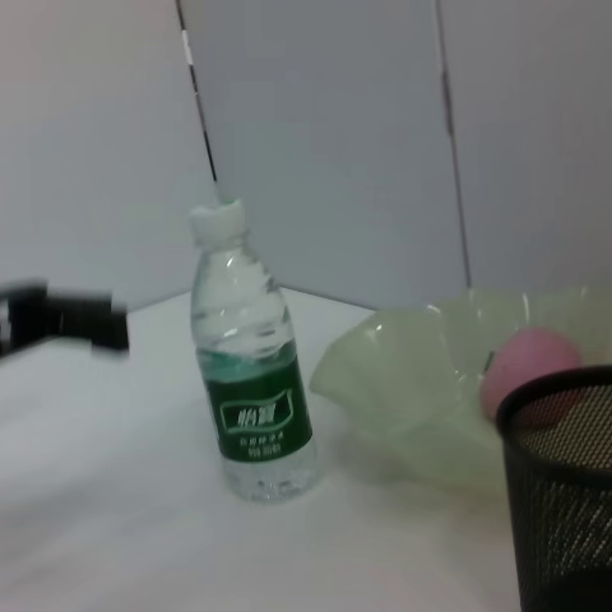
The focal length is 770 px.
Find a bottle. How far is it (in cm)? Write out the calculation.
Position in the image: (249, 370)
Opposite edges: (218, 205), (274, 499)
Size in pixels = √((274 - 218)² + (499 - 205)²) = 299 px
Real size ≈ 18.1 cm
Distance from the camera = focal length · real size / size in pixels = 770 · 18.1 / 299 = 46.6 cm
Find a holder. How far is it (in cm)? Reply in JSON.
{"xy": [568, 499], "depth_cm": 26.2}
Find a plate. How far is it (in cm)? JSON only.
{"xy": [408, 384], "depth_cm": 54.2}
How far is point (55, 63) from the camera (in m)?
0.84
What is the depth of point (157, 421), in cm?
62.1
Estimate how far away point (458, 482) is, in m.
0.45
